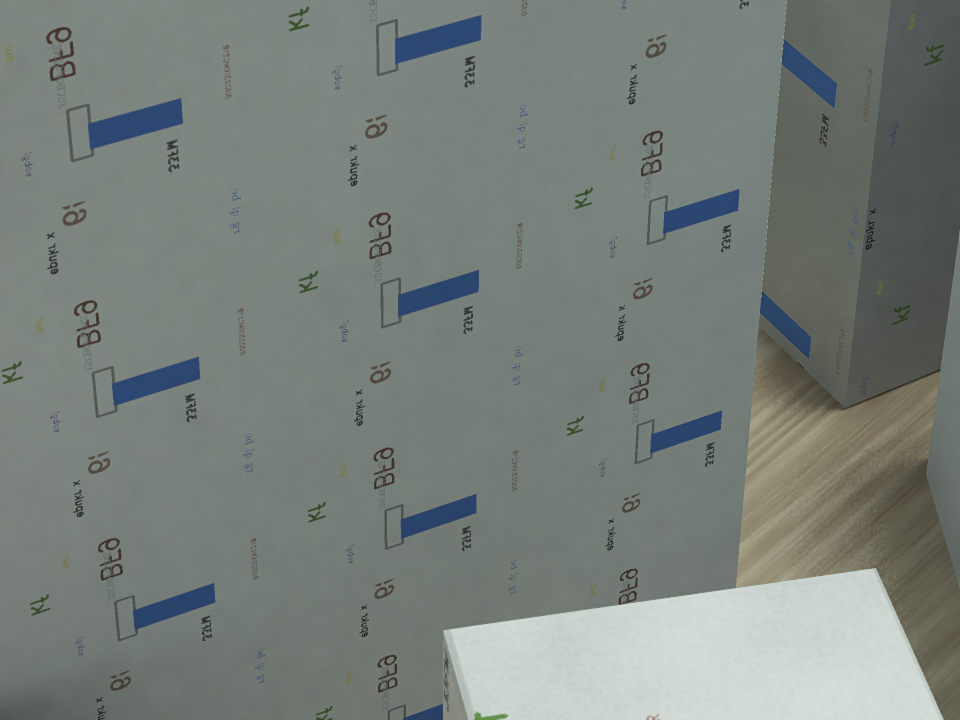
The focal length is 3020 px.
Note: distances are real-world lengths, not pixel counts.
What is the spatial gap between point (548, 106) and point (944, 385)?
0.741 feet

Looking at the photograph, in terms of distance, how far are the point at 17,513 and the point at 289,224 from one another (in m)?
0.065

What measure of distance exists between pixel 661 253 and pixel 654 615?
0.488ft

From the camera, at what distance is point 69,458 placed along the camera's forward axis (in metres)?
0.488

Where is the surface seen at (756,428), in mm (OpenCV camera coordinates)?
(67, 17, 727)

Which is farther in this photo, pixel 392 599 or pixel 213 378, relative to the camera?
pixel 392 599

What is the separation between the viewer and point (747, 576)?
688 millimetres

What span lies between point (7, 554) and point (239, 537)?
4.3 centimetres

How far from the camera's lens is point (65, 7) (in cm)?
43.6

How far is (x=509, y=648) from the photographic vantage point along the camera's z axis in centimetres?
38.1

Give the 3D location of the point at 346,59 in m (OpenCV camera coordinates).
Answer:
(-0.021, -0.046, 0.466)

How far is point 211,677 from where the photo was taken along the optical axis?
535 millimetres

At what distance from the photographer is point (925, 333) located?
732 mm

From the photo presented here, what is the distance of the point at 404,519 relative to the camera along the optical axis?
1.752ft

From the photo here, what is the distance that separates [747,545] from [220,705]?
190mm

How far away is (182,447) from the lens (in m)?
0.499

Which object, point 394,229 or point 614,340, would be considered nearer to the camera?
point 394,229

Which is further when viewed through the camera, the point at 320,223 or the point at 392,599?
the point at 392,599

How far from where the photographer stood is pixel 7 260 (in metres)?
0.458

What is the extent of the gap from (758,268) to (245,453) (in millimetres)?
100

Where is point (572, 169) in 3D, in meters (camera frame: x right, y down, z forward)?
(0.015, -0.032, 0.503)
